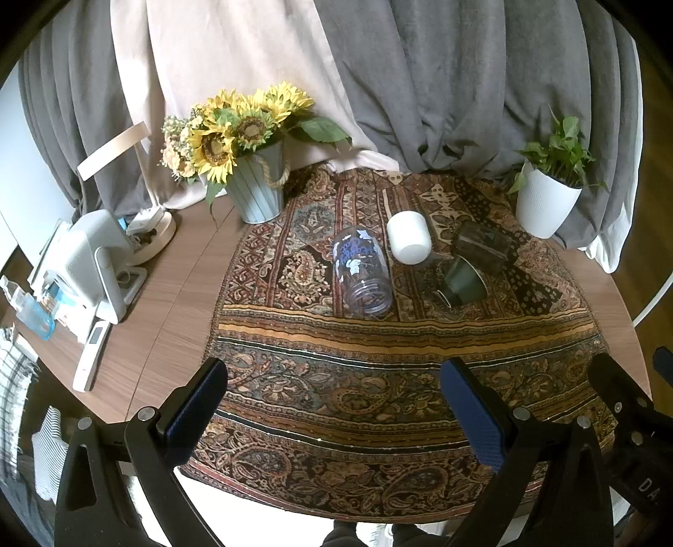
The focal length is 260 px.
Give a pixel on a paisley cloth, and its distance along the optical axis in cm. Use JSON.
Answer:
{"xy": [379, 379], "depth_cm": 27.9}

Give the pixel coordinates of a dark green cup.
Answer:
[463,282]

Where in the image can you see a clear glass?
(363, 272)

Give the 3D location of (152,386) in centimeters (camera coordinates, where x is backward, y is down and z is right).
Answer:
(-27.6, 15.2, -27.2)

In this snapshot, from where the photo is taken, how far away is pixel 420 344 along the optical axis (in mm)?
301

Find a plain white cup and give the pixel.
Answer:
(409, 238)

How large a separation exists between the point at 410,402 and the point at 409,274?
184 millimetres

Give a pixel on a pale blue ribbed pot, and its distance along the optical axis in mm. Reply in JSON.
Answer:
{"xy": [257, 194], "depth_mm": 421}

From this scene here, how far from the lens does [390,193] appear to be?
49.5cm

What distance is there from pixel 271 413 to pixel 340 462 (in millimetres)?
95

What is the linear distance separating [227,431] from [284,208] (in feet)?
1.329

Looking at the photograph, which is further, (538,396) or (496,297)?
(496,297)

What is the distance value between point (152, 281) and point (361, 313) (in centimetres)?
40.5

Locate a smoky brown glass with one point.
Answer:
(484,246)

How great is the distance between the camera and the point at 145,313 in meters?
0.363

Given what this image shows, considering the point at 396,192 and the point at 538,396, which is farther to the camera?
the point at 396,192

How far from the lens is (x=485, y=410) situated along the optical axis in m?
0.067

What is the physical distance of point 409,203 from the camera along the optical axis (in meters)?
0.476

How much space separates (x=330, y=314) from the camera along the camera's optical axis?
0.337 meters

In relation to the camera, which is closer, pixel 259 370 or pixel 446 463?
pixel 446 463

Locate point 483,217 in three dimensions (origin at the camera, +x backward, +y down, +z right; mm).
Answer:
(-440, -125, 280)

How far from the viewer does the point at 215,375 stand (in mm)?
90

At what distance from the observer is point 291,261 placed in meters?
0.398
